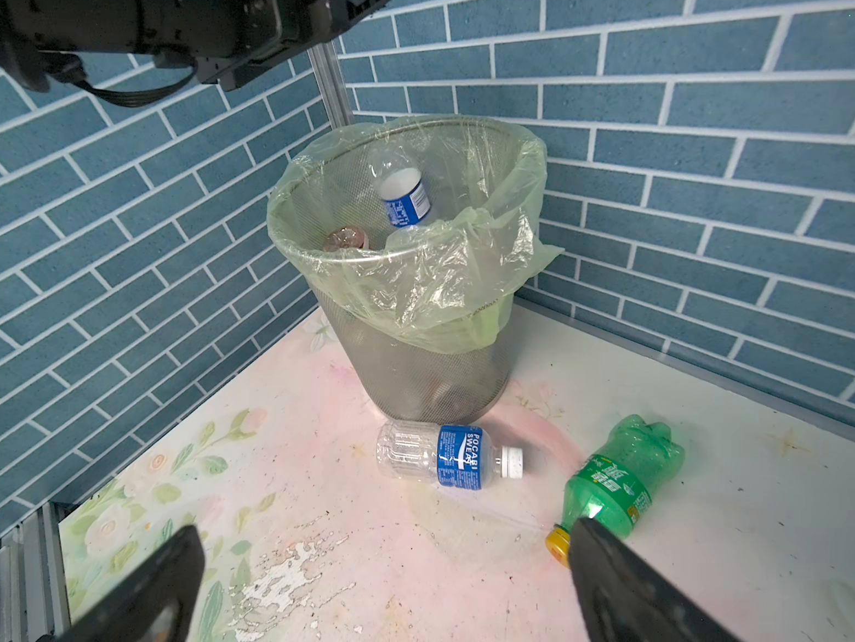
**Question:** If the blue label at pixel column 402, row 191 and the yellow cap at pixel column 558, row 545 were packed in a box in reverse order from how the photo shows them, which side would the blue label at pixel column 402, row 191 be on, left or right?
Options: left | right
**Answer:** right

**Question:** Going sideways from the left border of the picture to the blue label at pixel column 402, row 191, would the path cross the yellow cap at pixel column 558, row 545's horizontal position?
Options: no | yes
**Answer:** no

